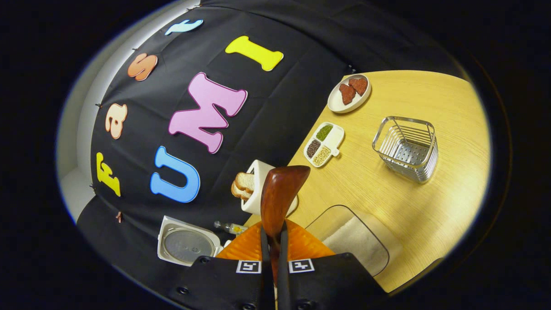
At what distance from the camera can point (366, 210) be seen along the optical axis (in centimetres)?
23.9

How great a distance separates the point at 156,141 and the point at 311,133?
2.543ft

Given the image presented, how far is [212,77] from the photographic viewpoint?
0.562m

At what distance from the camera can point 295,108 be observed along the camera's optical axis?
692mm

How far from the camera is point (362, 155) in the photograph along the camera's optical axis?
1.059ft

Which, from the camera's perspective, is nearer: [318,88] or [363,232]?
[363,232]

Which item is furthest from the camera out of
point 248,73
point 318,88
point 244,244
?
point 318,88

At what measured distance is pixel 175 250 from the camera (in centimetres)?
32.5

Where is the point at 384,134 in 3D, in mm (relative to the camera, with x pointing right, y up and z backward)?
(263, 58, -277)

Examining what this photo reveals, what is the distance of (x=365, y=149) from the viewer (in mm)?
319

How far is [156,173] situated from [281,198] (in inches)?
33.12

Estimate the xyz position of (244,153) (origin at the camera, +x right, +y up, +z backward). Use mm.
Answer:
(-150, 8, -705)

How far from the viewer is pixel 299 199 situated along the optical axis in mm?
475

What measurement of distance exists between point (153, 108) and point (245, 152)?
1.915 feet

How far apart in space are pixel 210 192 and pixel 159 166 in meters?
0.335

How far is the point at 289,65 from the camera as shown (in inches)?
24.39

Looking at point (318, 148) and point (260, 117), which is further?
point (260, 117)

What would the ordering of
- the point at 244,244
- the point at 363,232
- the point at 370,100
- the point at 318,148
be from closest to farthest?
1. the point at 244,244
2. the point at 363,232
3. the point at 370,100
4. the point at 318,148

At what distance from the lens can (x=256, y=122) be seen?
2.215 ft

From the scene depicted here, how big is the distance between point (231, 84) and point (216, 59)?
194mm

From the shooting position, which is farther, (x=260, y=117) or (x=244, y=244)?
(x=260, y=117)

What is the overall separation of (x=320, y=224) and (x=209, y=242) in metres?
0.388

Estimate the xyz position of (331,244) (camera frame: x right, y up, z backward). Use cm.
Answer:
(12.8, -22.7, -25.2)
